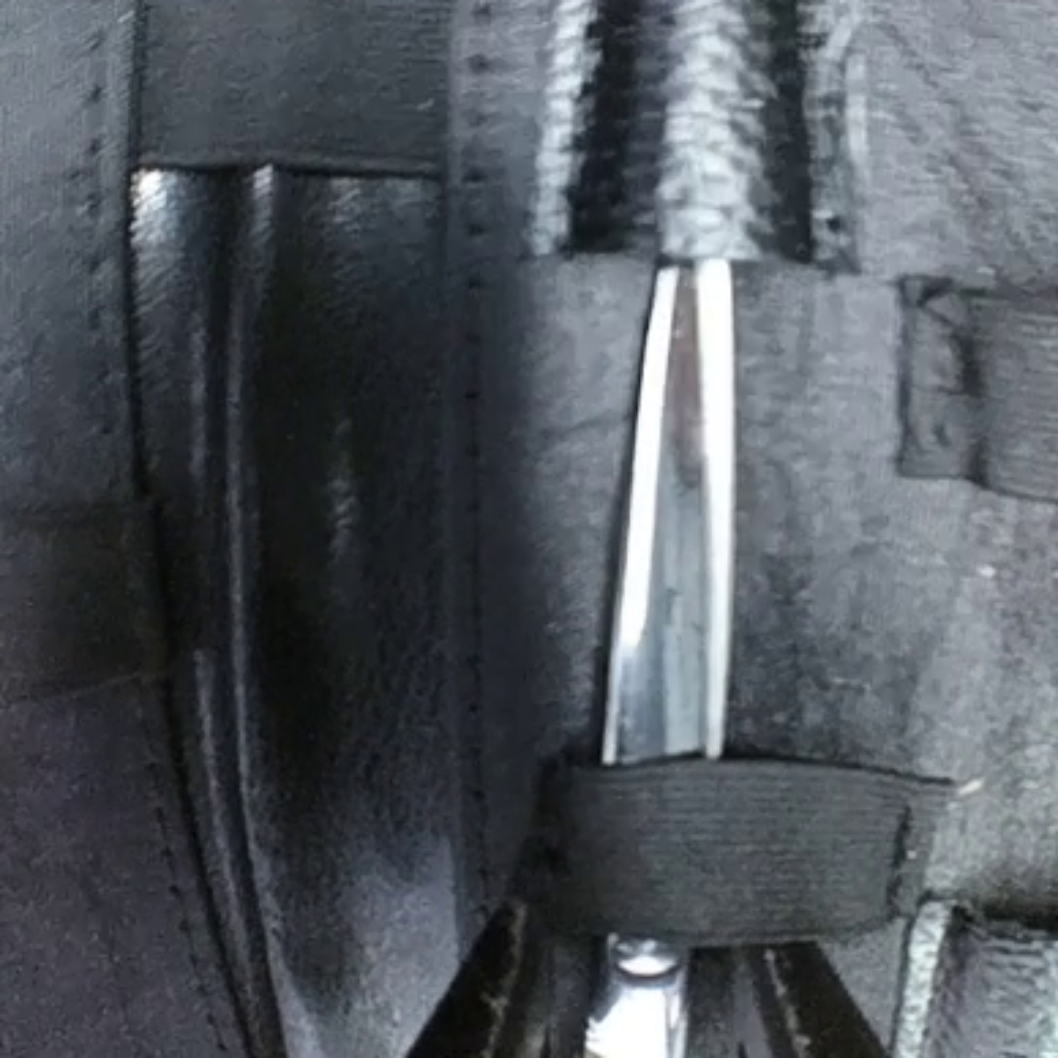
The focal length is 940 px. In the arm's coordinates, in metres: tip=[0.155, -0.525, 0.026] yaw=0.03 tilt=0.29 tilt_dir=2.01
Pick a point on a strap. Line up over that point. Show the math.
Strap: at (295, 77)
Going straight down, the gripper lands at: (642, 938)
Offset right in the image ≈ -0.031 m
Offset up in the image ≈ 0.090 m
Image right, in the arm's axes = (cos(yaw), sin(yaw)) = (cos(0.03), sin(0.03)) = (1.000, 0.030)
Image up, in the arm's axes = (-sin(yaw), cos(yaw)) = (-0.030, 1.000)
Move = offset right · image right + offset up · image up = -0.031 · (1.000, 0.030) + 0.090 · (-0.030, 1.000) = (-0.034, 0.089) m
Goal = tip + move = (0.155, -0.525) + (-0.034, 0.089) = (0.121, -0.436) m
Length of the move = √((-0.034)² + 0.089²) = 0.095 m
Lined up to begin with (within 0.02 m)? 0.095 ≥ 0.02, so no
